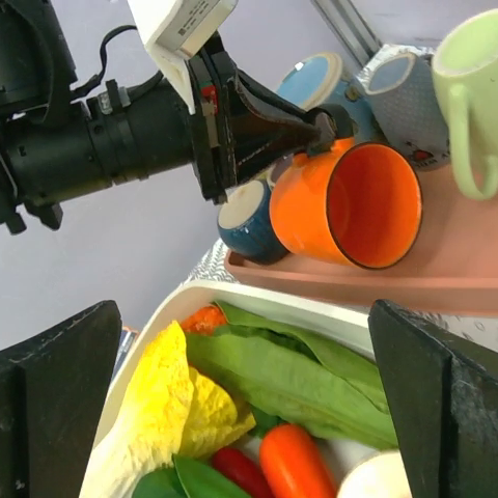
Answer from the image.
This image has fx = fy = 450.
Operator: Where would you grab the orange mug at pixel (348, 199), its left or right side, to pull it in toward the middle of the image?
A. left B. right
Robot: A.
Operator: In a right-to-left scan of the image, is the orange mug at pixel (348, 199) met before or after the midpoint?
A. before B. after
Robot: A.
